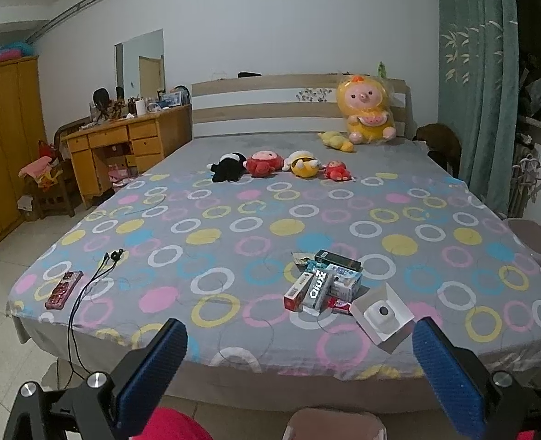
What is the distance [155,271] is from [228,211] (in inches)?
15.05

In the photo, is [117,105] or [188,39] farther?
[117,105]

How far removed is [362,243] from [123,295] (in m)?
0.68

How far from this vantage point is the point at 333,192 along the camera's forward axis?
1.15m

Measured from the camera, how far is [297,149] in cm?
176.7

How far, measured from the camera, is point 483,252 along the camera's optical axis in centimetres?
67.5

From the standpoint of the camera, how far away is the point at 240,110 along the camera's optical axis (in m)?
2.23

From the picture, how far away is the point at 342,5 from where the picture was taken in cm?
175.3

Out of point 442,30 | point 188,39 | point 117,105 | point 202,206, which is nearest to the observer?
point 202,206

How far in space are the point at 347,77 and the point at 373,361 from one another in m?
2.06

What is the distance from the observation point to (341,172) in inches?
49.89

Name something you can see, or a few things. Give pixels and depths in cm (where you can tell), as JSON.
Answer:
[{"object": "black cable", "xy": [90, 281]}, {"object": "bed", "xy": [219, 226], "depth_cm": 94.1}, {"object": "red flat pack", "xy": [65, 290], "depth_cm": 65.3}, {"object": "large yellow plush", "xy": [364, 110], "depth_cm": 180.1}, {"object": "wooden desk", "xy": [127, 147], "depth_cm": 225.3}, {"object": "open white carton", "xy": [383, 316], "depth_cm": 48.7}]

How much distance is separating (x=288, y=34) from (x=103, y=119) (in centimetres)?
189.6

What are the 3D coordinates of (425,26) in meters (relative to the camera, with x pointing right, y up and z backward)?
(1.202, 1.631, -1.657)

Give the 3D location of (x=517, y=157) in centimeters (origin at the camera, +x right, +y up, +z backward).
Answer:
(123.9, 35.7, -100.7)

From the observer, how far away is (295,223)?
0.92 m

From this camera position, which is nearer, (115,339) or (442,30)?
(115,339)

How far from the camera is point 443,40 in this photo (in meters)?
1.58
